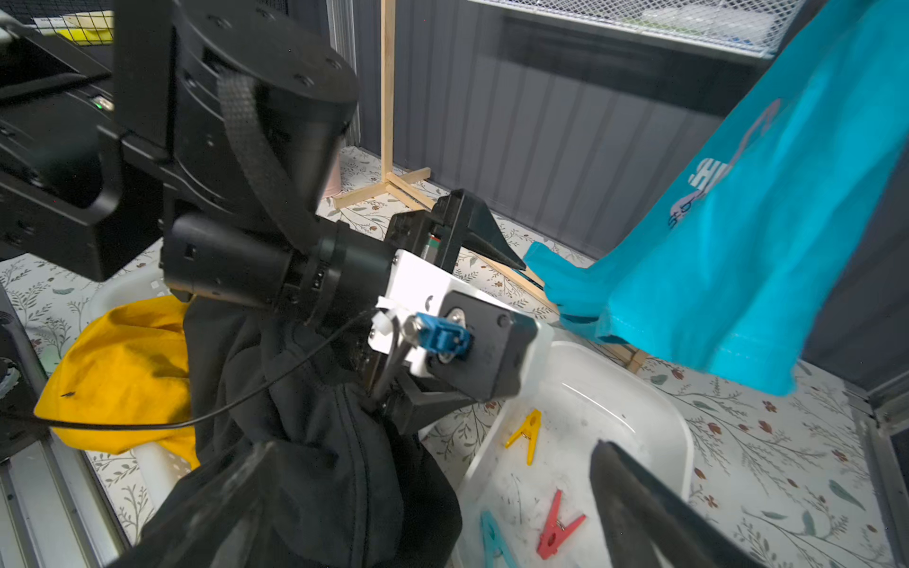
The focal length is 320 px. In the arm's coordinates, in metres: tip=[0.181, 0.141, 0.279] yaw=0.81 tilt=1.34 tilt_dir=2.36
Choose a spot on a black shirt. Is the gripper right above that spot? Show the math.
Black shirt: at (320, 443)
Spot straight below the gripper: below the image
Error right in the image ~ -0.067 m
Error up in the image ~ 0.053 m
Image right, in the arm's axes = (cos(yaw), sin(yaw)) = (cos(0.81), sin(0.81)) = (0.689, 0.724)
Image up, in the arm's axes = (-sin(yaw), cos(yaw)) = (-0.724, 0.689)
Move = error right * image right + error up * image up = -0.067 * (0.689, 0.724) + 0.053 * (-0.724, 0.689) = (-0.085, -0.012) m
New position = tip + move = (0.181, 0.141) + (-0.085, -0.012) = (0.096, 0.129) m
Distance to move = sqrt((-0.085)**2 + (-0.012)**2) = 0.086 m
Lined up (within 0.02 m)? 0.086 >= 0.02, so no
